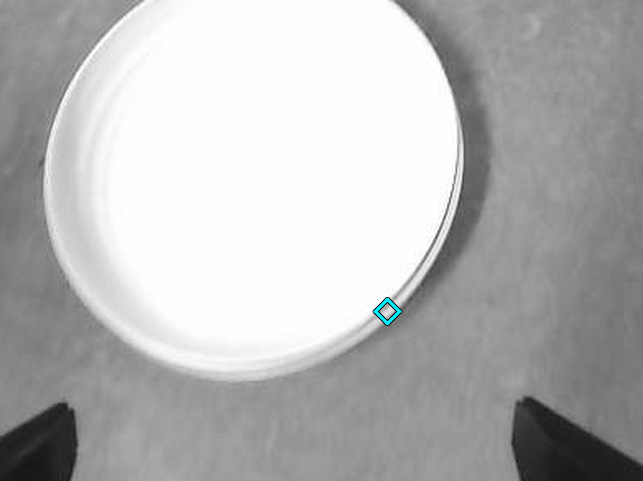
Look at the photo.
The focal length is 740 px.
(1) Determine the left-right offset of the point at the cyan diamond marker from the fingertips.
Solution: Right by 4.0 cm.
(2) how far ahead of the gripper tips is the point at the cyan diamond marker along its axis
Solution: 18.9 cm.
